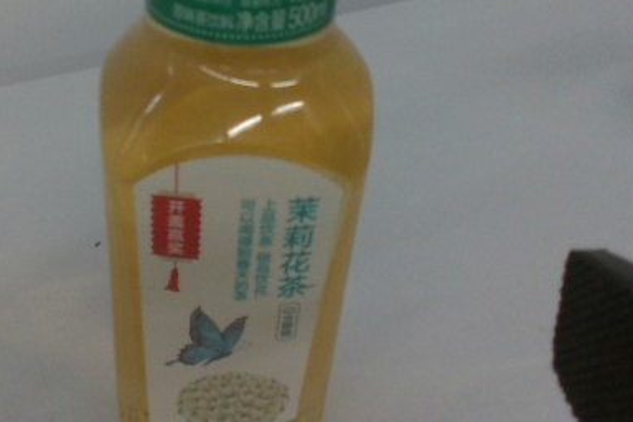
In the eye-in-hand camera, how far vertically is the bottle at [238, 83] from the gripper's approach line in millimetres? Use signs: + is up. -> 23
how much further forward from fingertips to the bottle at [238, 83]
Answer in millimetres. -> 54
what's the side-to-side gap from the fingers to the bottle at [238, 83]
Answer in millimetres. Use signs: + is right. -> -3
